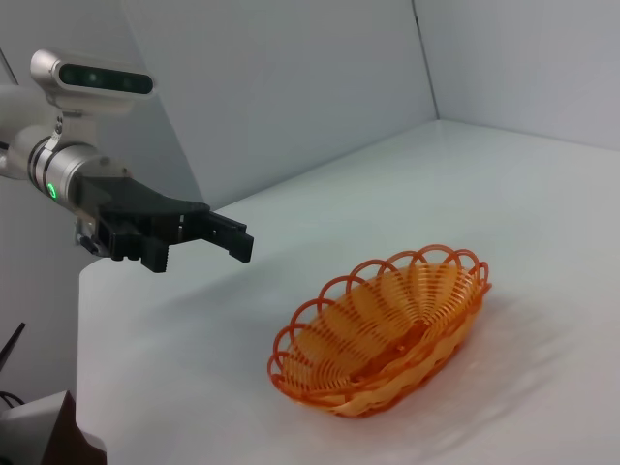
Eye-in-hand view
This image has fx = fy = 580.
quick check: the surface at [245, 160] or the surface at [43, 21] closer to cam?
[1] the surface at [245, 160]
[2] the surface at [43, 21]
=> 1
depth of the surface at [359, 63]
[1] 62.2 cm
[2] 87.7 cm
=> 2
I want to know how far the surface at [144, 450] is from the camera.
[1] 42.1 cm
[2] 25.8 cm
=> 1
What depth does the camera see the surface at [301, 79] at?
[1] 142.7 cm
[2] 86.3 cm
[3] 235.8 cm
=> 2
